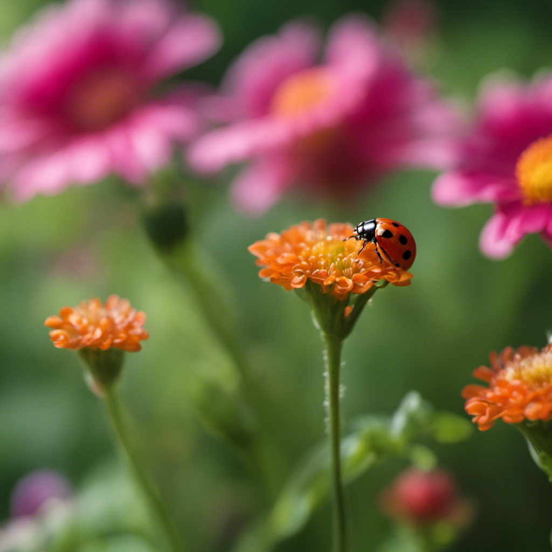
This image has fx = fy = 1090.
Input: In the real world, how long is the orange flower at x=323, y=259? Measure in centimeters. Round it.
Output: 2 cm
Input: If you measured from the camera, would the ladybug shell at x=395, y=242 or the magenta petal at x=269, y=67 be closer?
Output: the ladybug shell
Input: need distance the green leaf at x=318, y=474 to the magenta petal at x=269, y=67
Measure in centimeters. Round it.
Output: 10 cm
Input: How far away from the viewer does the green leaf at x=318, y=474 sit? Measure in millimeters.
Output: 142 mm
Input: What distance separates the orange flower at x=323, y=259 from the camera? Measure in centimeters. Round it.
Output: 12 cm
